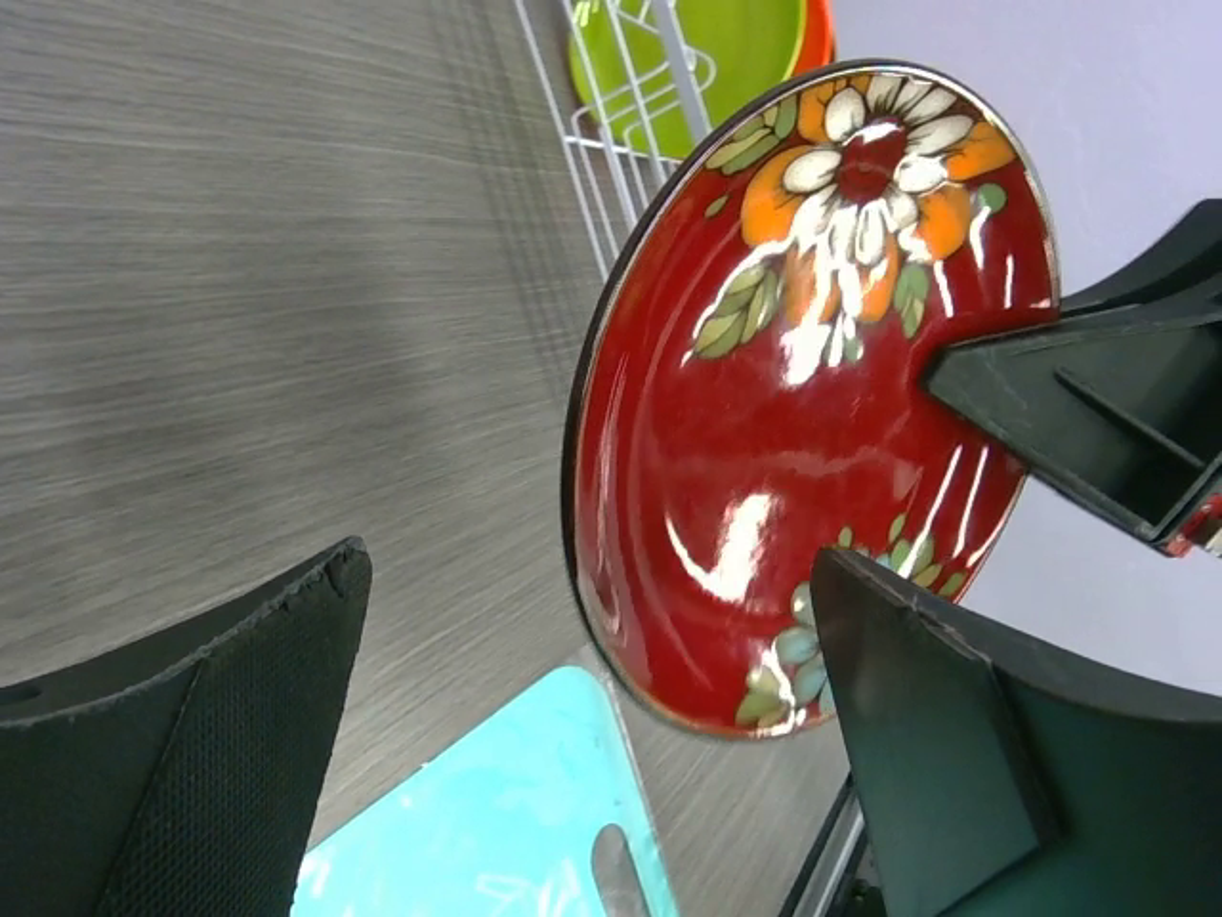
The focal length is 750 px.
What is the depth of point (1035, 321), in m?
0.200
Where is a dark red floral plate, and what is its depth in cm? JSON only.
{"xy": [854, 228], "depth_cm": 16.8}
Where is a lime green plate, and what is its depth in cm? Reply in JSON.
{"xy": [749, 37], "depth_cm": 45.4}
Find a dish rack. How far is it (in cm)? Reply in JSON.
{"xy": [617, 180], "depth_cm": 50.9}
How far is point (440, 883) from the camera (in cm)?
29.1
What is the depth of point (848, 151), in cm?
15.6
